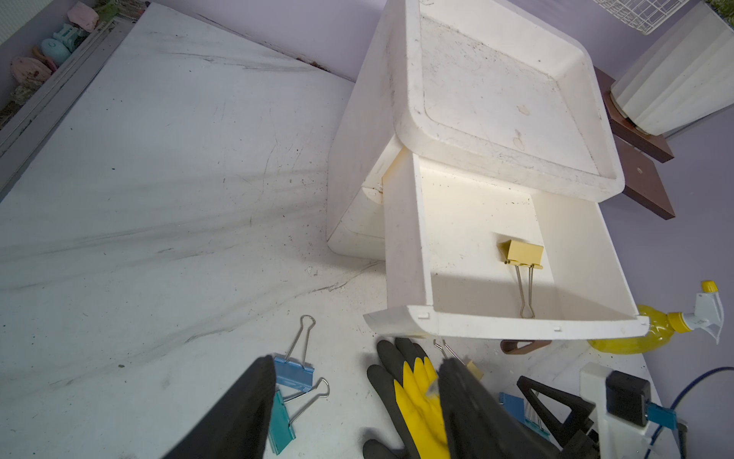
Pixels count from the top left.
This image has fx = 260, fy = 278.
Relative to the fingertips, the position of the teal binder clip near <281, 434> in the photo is lower.
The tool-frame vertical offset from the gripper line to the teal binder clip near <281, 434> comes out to 0.230 m down.
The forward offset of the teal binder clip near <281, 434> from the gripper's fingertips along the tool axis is 0.093 m.
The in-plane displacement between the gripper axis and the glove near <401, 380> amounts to 0.053 m to the right and 0.235 m down.
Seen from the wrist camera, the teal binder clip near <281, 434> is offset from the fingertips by 0.088 m to the left.
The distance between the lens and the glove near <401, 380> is 0.340 m.
